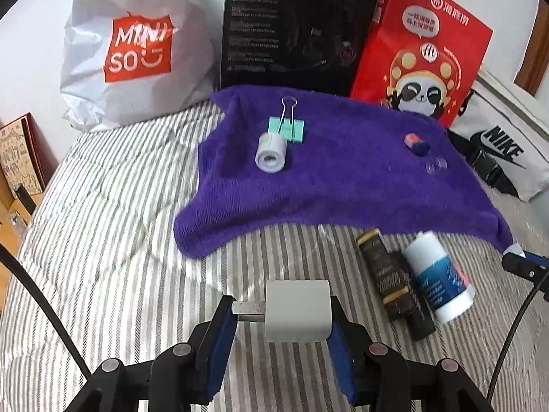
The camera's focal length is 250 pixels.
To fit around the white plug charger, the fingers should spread 0.03m.
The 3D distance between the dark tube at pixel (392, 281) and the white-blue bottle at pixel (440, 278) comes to 0.04m.
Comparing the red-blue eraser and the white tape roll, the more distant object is the red-blue eraser.
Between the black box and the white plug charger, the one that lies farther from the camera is the black box.
